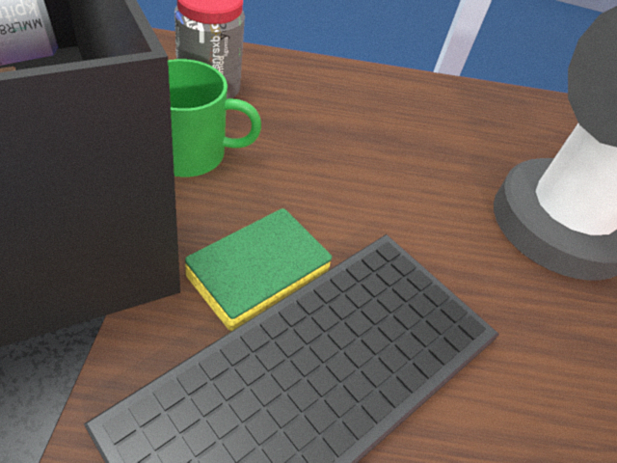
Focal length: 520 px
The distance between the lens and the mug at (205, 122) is 48.3cm.
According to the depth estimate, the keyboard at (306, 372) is 38.7cm from the camera.
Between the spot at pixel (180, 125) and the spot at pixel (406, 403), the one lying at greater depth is the spot at pixel (180, 125).
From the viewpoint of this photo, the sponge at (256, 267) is 43.4cm away.
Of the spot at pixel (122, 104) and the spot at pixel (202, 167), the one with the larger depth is the spot at pixel (202, 167).
